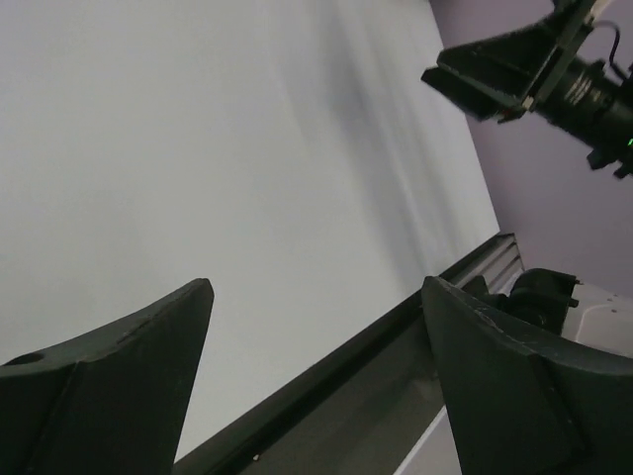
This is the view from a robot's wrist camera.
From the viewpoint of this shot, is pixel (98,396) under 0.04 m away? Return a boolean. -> false
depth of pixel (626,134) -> ~0.347 m
